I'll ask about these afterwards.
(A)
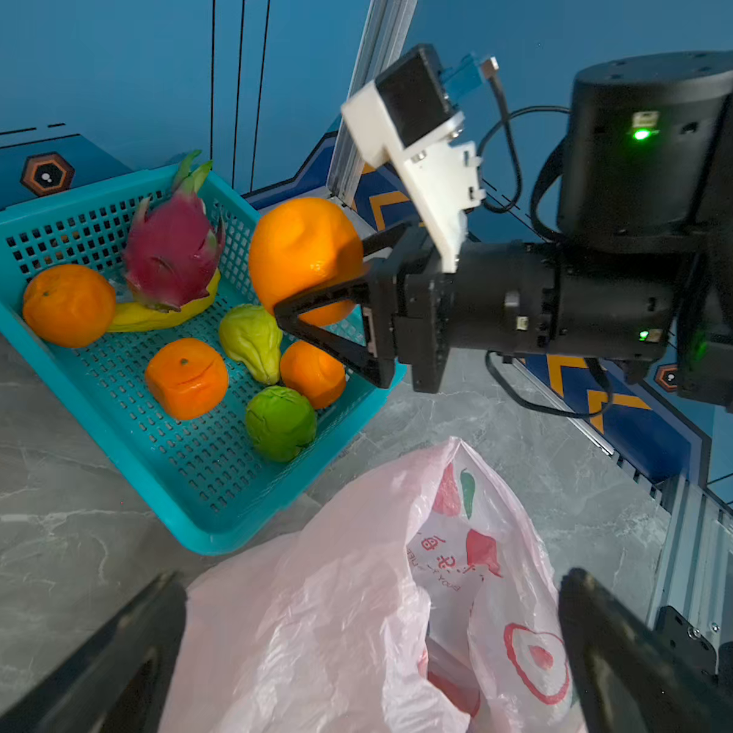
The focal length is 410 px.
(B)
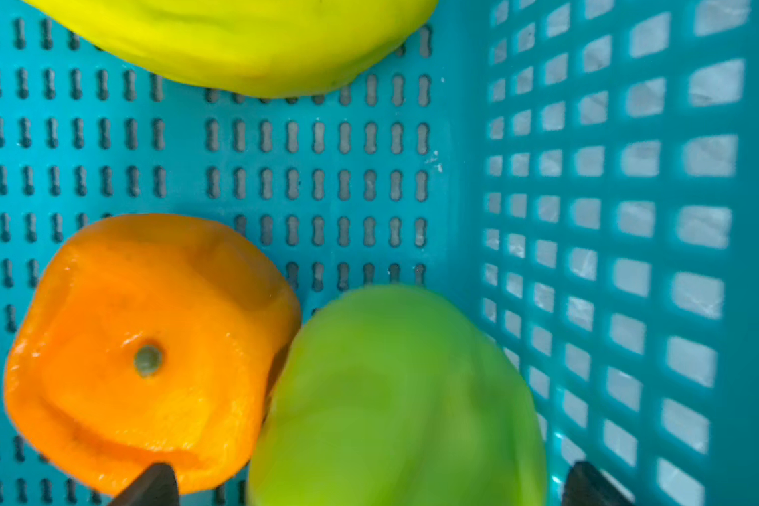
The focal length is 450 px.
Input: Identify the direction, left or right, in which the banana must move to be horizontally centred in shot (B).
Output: right
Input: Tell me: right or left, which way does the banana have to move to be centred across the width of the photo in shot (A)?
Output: right
